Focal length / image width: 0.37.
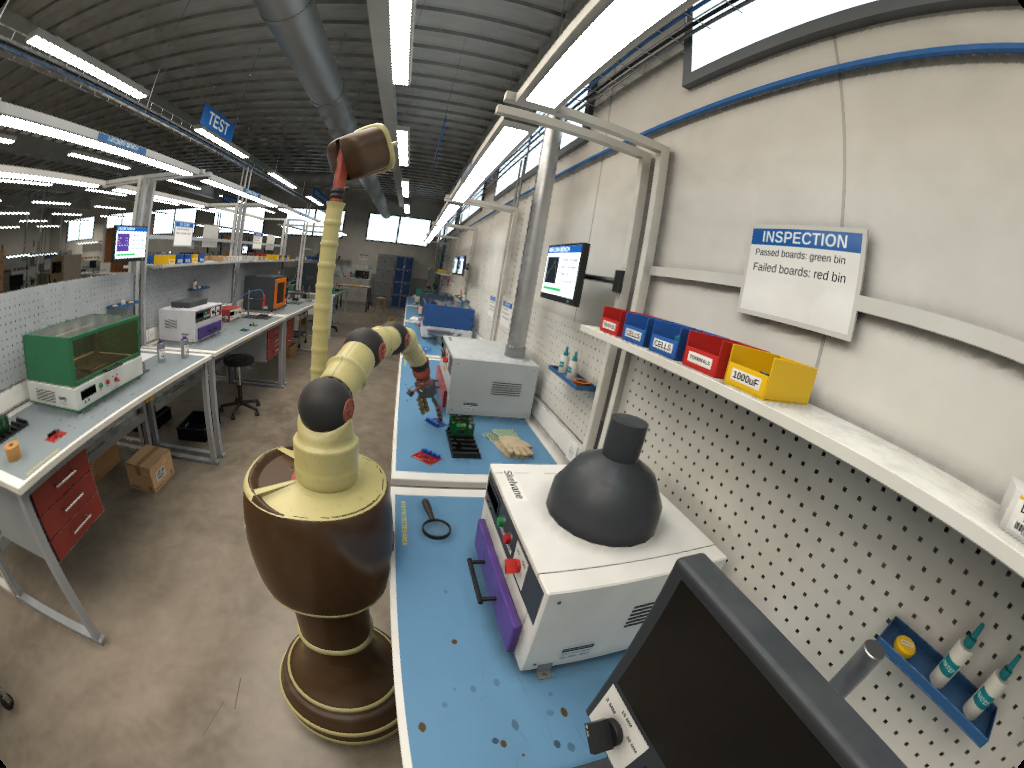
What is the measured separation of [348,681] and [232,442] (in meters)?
2.542

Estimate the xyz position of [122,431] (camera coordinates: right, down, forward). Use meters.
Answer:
(-2.729, 0.333, 1.669)

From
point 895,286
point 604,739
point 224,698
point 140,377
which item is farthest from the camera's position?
point 140,377

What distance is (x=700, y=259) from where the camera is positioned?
951 millimetres

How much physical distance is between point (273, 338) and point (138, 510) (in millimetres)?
2428

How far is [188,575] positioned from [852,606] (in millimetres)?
2511

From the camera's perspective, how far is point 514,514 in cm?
74.4

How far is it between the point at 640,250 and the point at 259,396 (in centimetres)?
405.5

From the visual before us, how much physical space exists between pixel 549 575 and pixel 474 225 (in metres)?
4.965

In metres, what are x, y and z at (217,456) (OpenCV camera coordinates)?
(-2.303, 0.567, 2.338)

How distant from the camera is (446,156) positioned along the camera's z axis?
6717 mm

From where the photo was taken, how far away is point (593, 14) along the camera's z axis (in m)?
0.436

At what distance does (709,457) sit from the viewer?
0.850 metres

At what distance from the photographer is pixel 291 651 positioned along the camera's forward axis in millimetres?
1010

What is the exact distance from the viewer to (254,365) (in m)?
4.503

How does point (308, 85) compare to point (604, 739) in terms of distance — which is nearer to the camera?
point (604, 739)

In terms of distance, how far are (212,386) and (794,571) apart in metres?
3.220

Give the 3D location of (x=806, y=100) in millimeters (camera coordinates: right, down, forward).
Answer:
(689, -664, 526)

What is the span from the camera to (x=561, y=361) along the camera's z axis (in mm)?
1615

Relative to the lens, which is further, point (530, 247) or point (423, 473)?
point (530, 247)

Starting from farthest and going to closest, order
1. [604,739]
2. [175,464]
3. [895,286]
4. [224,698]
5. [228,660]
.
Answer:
[175,464]
[228,660]
[224,698]
[895,286]
[604,739]

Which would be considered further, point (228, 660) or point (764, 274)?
point (228, 660)

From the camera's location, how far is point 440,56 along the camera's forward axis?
2.921 metres
